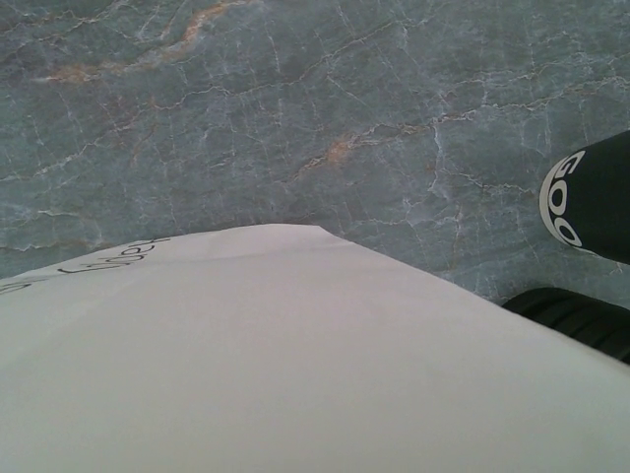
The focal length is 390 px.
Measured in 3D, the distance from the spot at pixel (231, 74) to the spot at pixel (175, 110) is 40 mm.
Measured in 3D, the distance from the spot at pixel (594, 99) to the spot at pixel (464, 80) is 83 mm.
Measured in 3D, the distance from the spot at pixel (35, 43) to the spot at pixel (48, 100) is 33 mm.
